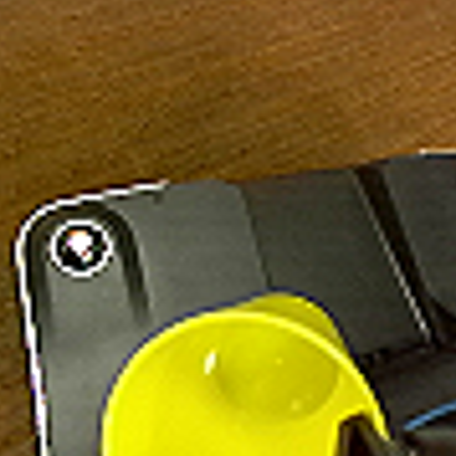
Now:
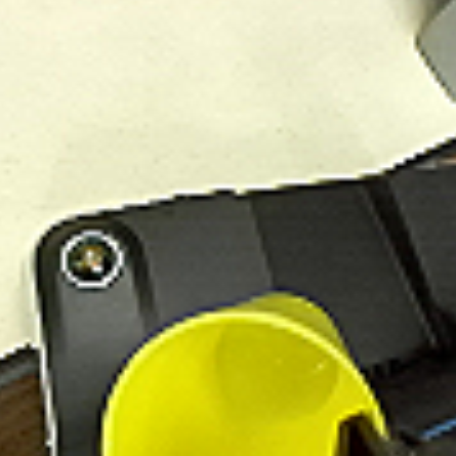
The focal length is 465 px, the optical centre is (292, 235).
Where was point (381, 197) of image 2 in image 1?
[375, 187]
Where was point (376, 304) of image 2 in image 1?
[369, 294]
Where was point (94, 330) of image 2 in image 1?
[85, 320]
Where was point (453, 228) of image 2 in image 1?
[446, 218]
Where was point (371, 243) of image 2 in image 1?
[364, 233]
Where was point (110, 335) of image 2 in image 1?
[100, 325]
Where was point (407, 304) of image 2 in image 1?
[399, 294]
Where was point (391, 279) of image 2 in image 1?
[384, 269]
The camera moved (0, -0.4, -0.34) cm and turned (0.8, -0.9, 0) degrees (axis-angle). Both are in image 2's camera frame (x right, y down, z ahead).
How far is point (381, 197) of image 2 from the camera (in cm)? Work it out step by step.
Same point in image 1: (375, 187)
Lens distortion: small
Without the rotation = (375, 187) rotated by (-0.8, 0.9, 0) degrees = (382, 193)
Disparity in y = 193 - 197 = -4 px, too small to triangulate
Depth: about 61.2 cm
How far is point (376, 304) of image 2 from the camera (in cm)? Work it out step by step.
Same point in image 1: (369, 294)
Lens distortion: small
Without the rotation = (369, 294) rotated by (-0.8, 0.9, 0) degrees = (377, 301)
Disparity in y = 301 - 304 = -3 px, too small to triangulate
Depth: about 56.4 cm
